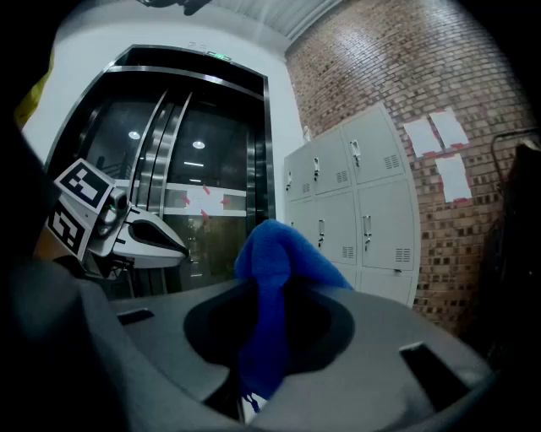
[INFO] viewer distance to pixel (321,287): 70 mm
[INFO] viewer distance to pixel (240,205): 1107 mm
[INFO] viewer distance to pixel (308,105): 1431 mm
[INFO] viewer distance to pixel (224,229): 1021 mm
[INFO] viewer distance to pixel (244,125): 1231 mm
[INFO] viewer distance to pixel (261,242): 90 mm
